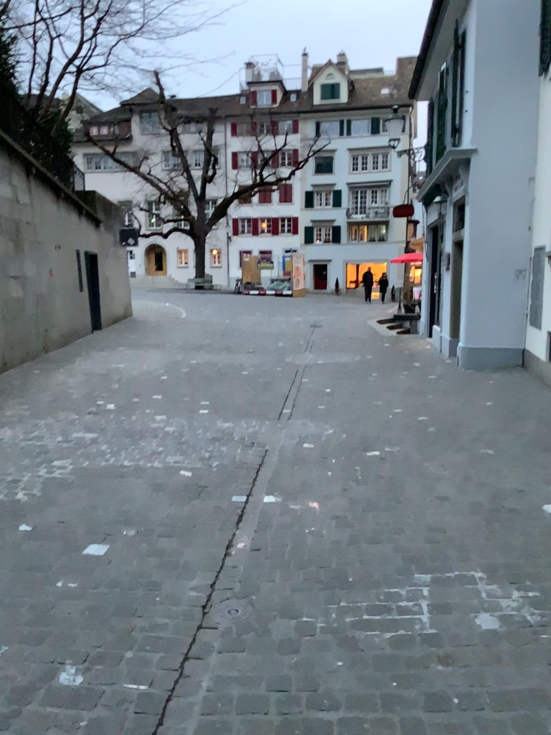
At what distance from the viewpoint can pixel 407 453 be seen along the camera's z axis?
434 cm

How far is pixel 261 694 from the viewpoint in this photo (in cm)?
193

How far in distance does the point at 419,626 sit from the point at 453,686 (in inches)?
13.0

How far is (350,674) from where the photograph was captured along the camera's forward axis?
6.59 ft

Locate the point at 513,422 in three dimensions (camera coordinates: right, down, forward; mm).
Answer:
(1940, 507, 4863)

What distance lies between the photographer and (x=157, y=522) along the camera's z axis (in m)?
3.31

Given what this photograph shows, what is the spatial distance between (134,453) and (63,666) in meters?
2.45

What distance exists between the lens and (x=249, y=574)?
2.74 m

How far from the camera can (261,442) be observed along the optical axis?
4.80 m

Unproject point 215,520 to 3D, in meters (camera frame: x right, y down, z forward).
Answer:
(-0.33, 0.90, 3.36)

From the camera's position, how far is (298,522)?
3.29m

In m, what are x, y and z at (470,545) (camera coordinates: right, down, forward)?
(0.93, 0.89, 2.86)

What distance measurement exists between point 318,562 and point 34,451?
2684mm

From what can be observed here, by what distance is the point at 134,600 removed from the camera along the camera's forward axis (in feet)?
8.25

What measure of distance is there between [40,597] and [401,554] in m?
1.61

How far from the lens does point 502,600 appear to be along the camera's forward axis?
2.37 meters

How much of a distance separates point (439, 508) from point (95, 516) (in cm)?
192
